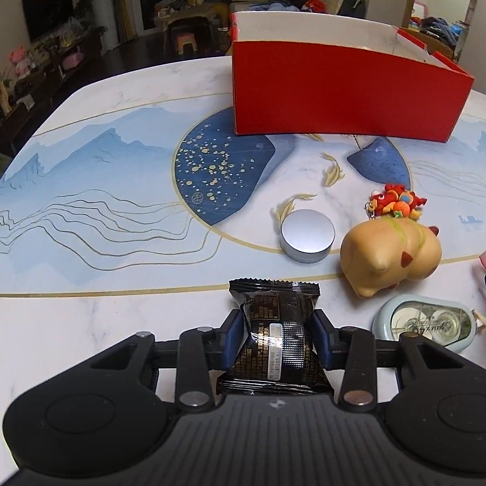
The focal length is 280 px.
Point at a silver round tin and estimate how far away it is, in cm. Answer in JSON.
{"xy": [307, 233], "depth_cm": 20.1}
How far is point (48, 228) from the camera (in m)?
0.21
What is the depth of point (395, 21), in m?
1.42
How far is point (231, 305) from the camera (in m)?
0.18
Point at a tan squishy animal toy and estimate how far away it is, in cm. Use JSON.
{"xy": [386, 250], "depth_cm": 15.5}
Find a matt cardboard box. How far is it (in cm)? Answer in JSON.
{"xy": [307, 73], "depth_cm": 22.6}
